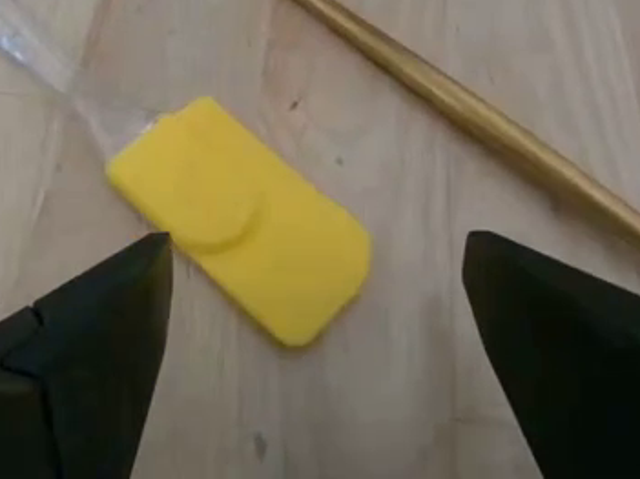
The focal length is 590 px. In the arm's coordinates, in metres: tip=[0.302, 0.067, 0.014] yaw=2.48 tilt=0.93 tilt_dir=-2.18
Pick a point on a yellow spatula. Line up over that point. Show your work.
Yellow spatula: pixel (243, 243)
Spot straight below the gripper: (315, 280)
Offset right in the picture ≈ -0.015 m
Offset up in the picture ≈ 0.008 m
Picture right, in the arm's axes = (cos(yaw), sin(yaw)) = (cos(2.48), sin(2.48)) = (-0.789, 0.614)
Picture up, in the arm's axes = (-sin(yaw), cos(yaw)) = (-0.614, -0.789)
Move = offset right * picture right + offset up * picture up = -0.015 * (-0.789, 0.614) + 0.008 * (-0.614, -0.789) = (0.007, -0.016) m
Target = tip + move = (0.302, 0.067) + (0.007, -0.016) = (0.309, 0.051) m
Distance to move = sqrt(0.007^2 + (-0.016)^2) = 0.017 m
Already lined up (within 0.02 m)? 0.017 < 0.02, so yes
